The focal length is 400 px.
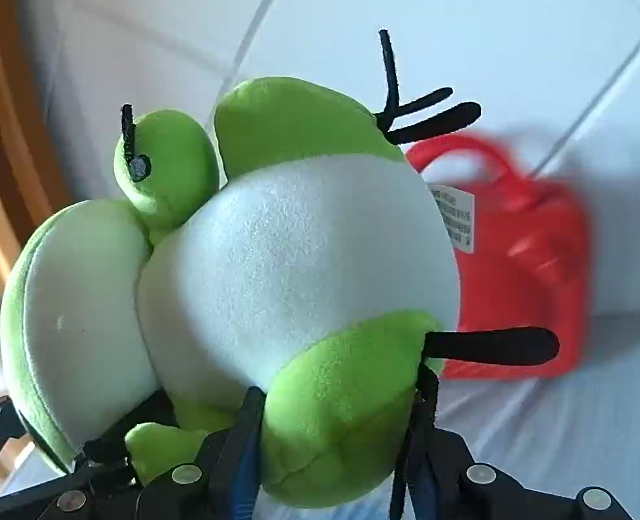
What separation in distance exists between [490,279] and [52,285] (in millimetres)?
384

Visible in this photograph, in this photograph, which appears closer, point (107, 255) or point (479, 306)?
point (107, 255)

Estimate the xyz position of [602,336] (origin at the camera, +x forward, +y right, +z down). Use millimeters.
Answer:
(476, 420, 104)

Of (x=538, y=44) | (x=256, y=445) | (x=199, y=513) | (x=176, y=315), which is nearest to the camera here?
(x=199, y=513)

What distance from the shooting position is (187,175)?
118 mm

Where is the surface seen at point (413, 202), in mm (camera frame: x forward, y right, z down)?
(114, 27, -17)

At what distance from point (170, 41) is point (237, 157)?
62.2cm

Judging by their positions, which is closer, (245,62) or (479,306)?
(479,306)

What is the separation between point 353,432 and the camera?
3.55 inches

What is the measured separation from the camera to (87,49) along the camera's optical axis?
642mm

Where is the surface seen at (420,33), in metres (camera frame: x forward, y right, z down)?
(0.435, 0.122, -0.290)

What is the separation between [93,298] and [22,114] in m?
0.77

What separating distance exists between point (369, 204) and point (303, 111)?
0.03 meters

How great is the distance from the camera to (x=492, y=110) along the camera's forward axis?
445mm

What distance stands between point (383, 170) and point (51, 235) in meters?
0.11

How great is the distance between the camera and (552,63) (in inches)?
14.94

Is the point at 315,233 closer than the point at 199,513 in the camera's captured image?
No

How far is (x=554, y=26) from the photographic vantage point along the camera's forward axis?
0.35 metres

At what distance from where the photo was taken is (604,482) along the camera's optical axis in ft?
0.94

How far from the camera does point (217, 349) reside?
111 mm

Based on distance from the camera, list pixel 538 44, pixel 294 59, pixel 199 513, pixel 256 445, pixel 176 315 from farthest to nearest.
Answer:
pixel 294 59 → pixel 538 44 → pixel 176 315 → pixel 256 445 → pixel 199 513

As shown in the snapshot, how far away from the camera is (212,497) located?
0.226 ft

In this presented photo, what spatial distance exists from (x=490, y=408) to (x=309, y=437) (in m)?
0.43
